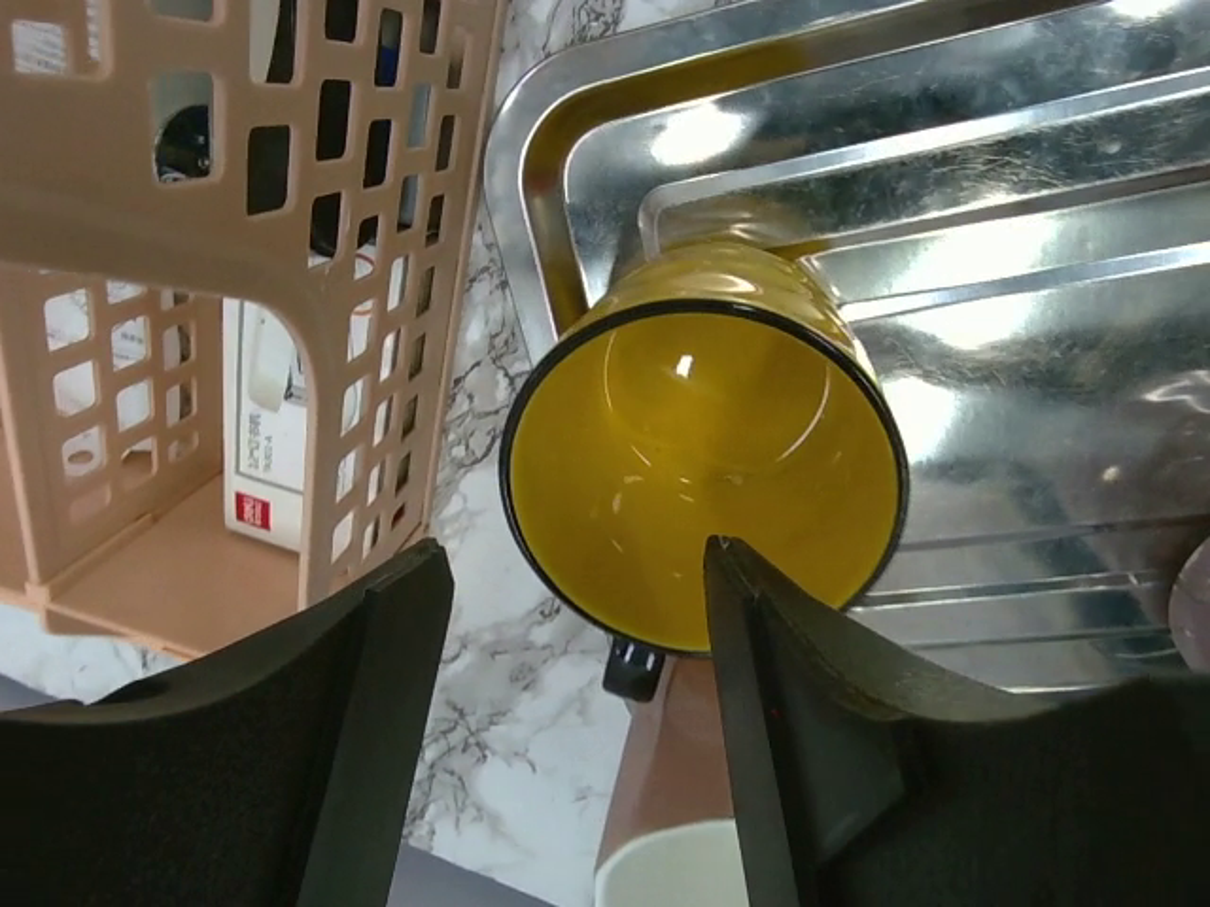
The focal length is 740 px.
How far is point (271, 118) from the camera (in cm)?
12.0
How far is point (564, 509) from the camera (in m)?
0.183
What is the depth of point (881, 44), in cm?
18.9
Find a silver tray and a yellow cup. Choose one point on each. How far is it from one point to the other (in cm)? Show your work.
Silver tray: pixel (985, 169), depth ≈ 19.9 cm
Yellow cup: pixel (711, 405), depth ≈ 23.6 cm
Gap in the image plane ≈ 9.3 cm
Depth gap = 23.6 - 19.9 = 3.7 cm
Distance = √(gap in the image plane² + depth gap²) = √(9.3² + 3.7²) = 10.0 cm
